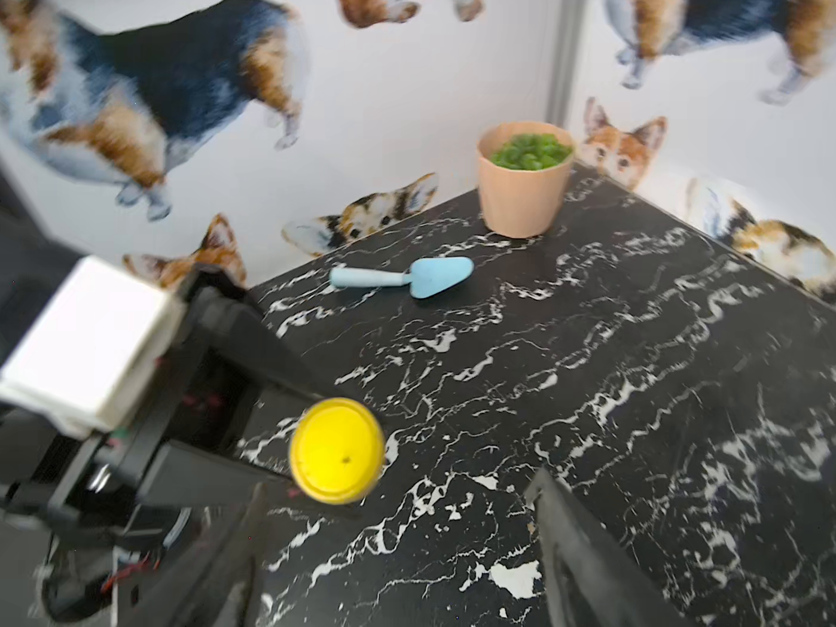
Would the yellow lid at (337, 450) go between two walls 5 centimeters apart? Yes
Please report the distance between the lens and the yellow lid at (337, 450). 136 millimeters, roughly.
